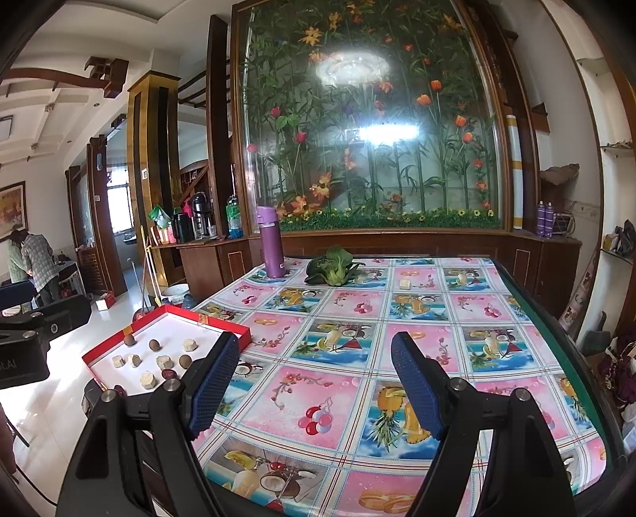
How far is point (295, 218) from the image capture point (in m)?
1.619

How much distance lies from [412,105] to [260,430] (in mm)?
1672

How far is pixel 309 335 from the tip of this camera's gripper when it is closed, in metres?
0.324

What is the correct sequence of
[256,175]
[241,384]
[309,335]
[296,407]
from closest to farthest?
1. [296,407]
2. [241,384]
3. [309,335]
4. [256,175]

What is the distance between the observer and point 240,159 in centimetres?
157.7

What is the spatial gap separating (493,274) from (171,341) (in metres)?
0.818

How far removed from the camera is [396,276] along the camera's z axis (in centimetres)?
65.8

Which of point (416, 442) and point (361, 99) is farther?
point (361, 99)

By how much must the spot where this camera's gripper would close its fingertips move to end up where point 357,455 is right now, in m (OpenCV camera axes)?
(0.043, 0.156, 0.066)

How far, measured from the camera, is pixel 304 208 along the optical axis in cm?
157.2

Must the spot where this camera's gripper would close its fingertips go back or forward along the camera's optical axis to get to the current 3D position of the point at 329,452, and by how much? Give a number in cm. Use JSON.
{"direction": "forward", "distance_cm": 7.5}

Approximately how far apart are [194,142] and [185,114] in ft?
4.503

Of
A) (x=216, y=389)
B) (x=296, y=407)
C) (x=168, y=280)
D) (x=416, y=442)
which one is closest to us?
(x=216, y=389)

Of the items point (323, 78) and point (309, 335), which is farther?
point (323, 78)

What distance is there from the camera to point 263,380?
32.8 cm

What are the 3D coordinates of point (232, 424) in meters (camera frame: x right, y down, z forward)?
(-0.102, 0.192, 0.246)

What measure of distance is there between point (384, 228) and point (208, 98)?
1.651 meters

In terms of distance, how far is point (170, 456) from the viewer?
4.1cm

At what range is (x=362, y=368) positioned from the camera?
1.102ft

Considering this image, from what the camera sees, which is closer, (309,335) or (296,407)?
(296,407)

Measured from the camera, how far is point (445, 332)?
1.263 feet

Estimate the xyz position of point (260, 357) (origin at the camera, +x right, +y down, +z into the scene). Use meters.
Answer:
(-0.092, 0.148, 0.384)

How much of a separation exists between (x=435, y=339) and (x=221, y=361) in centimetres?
38.2

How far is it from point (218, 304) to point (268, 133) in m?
1.392

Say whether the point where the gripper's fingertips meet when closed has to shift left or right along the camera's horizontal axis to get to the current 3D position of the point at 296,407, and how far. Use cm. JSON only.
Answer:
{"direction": "left", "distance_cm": 2.5}

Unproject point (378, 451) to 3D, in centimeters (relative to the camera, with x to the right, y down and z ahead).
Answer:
(6.6, 19.0, 19.6)

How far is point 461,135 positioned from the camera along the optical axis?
3.833 feet
